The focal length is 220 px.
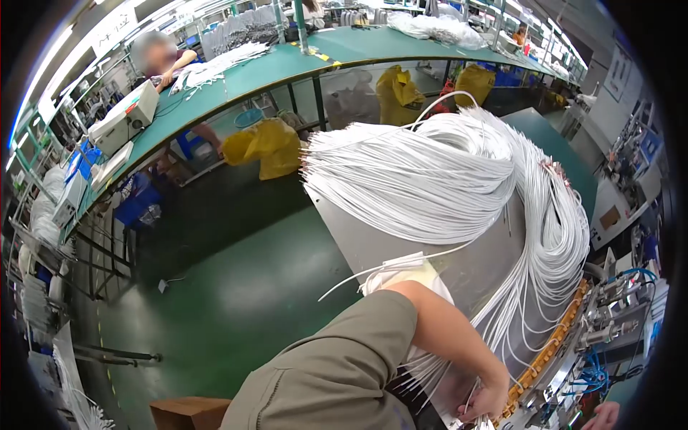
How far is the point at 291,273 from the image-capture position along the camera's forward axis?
3.805 feet

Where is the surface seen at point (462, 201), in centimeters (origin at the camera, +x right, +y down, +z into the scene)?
(22.8, -4.7, 36.1)

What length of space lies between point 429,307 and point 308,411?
8.28 inches

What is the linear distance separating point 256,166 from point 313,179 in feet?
4.23

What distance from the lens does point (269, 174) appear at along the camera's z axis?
1474 millimetres

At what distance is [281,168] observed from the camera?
4.640ft

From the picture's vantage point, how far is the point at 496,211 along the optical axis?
1.281 ft

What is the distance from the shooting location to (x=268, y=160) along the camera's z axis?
1417 mm

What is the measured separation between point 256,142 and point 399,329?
43.55 inches

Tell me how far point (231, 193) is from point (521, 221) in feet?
5.90

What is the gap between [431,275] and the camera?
1.233 ft

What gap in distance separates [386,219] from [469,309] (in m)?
0.25

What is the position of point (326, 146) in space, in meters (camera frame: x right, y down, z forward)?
(-0.029, -0.181, 0.470)

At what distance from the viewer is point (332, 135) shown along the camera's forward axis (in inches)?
19.15

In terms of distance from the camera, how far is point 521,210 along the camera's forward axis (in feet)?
1.61

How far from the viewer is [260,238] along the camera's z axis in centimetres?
132.1

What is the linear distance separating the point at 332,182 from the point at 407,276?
0.794 ft

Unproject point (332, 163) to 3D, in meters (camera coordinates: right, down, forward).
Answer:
(-0.015, -0.136, 0.461)
